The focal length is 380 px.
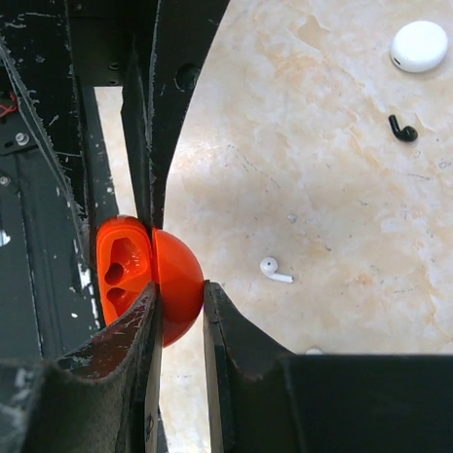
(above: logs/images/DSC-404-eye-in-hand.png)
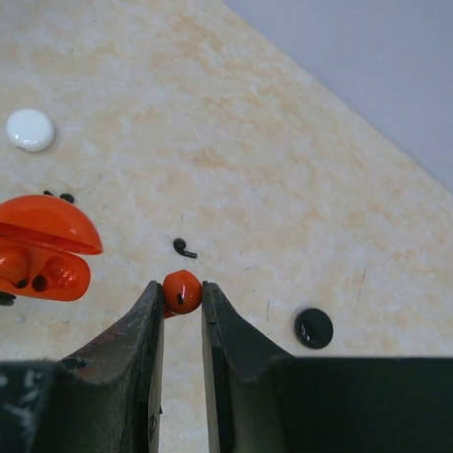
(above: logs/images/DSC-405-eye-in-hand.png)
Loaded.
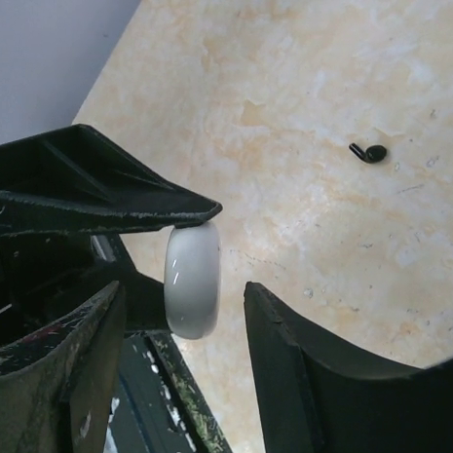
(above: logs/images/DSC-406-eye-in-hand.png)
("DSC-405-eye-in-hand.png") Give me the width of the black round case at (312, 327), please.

1.9 inches.

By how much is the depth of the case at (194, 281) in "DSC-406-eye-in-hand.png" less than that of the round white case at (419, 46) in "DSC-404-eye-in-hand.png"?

8.6 inches.

